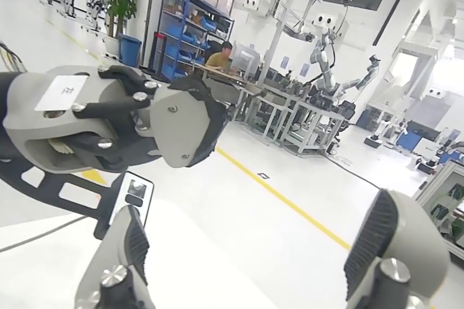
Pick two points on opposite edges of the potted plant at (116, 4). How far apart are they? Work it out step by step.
True span ~ 54.8 cm
Endpoints: (106, 5), (136, 4)
Apparent span = sqrt((136 - 106)**2 + (5 - 4)**2) = 30 px
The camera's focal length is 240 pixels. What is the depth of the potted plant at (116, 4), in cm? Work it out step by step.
Distance = focal length * true span / apparent span = 240 * 54.8 / 30 = 438.4 cm
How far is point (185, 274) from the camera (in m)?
0.446
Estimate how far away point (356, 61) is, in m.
5.838
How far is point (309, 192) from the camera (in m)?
2.801
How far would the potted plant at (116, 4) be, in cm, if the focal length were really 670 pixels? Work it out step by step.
Distance = focal length * true span / apparent span = 670 * 54.8 / 30 = 1223.9 cm
